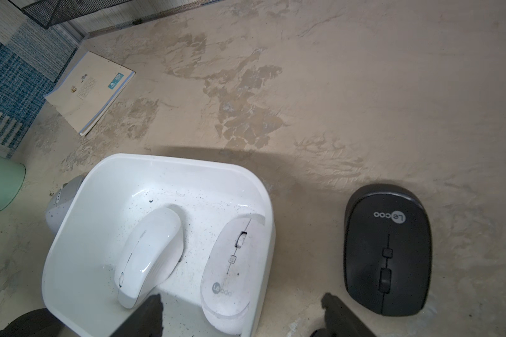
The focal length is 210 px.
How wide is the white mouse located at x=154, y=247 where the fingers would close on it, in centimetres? Best guess: 6.3 cm.
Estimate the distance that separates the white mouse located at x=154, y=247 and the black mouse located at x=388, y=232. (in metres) My estimate is 0.227 m.
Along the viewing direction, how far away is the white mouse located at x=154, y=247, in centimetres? Maybe 24.0 cm.
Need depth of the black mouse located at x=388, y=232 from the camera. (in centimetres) About 16.5 cm.
